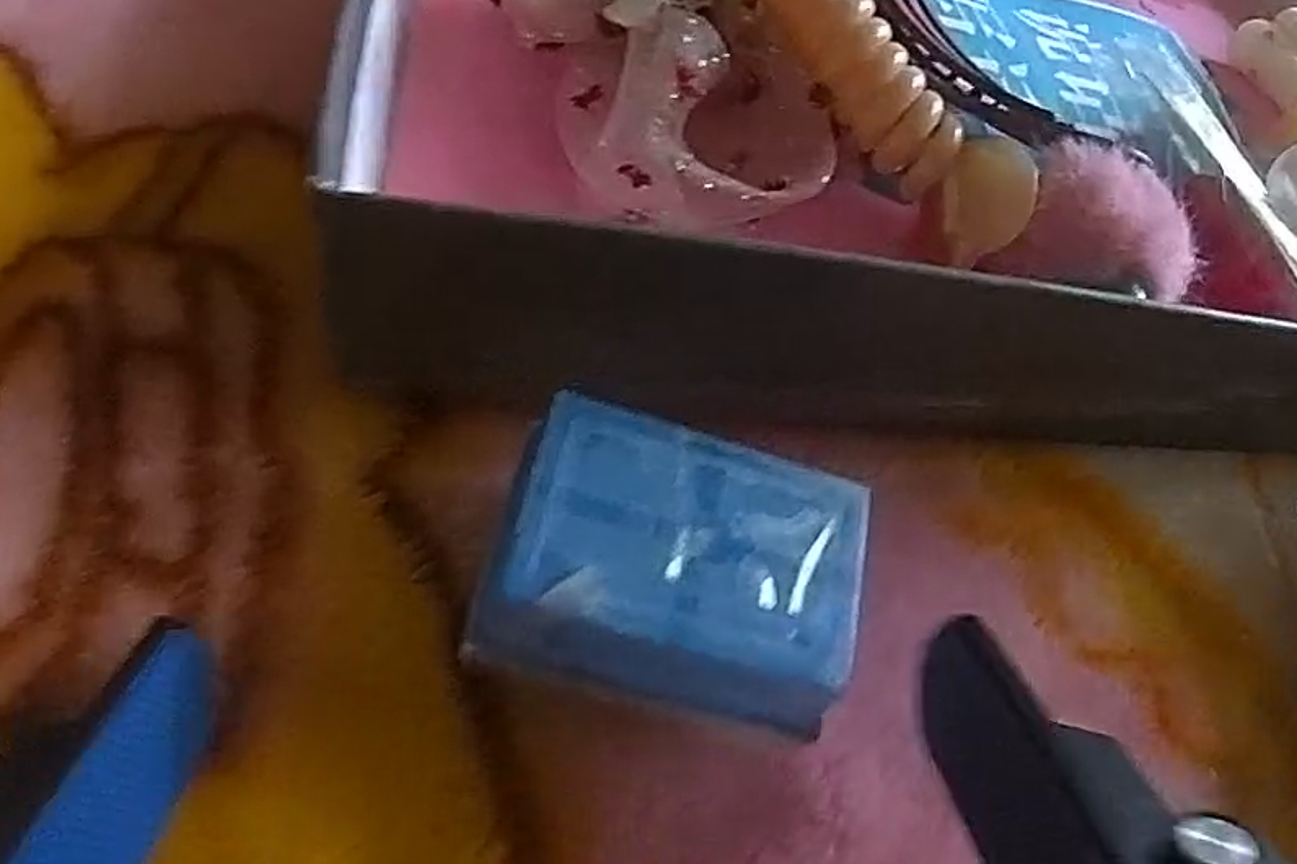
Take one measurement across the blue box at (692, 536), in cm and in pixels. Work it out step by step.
Physical size ≈ 3.2 cm
Edge pixels: (641, 700), (723, 441)
Size in pixels = √((723 − 641)² + (700 − 441)²) = 272 px
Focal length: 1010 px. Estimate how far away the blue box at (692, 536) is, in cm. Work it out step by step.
Depth = focal length × physical size ÷ size in pixels = 1010 × 3.2 ÷ 272 = 11.9 cm
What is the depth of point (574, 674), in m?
0.11
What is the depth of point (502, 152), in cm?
17.6
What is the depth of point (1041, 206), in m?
0.15
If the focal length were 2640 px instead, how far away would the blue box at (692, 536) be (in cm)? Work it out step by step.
Depth = focal length × physical size ÷ size in pixels = 2640 × 3.2 ÷ 272 = 31.1 cm
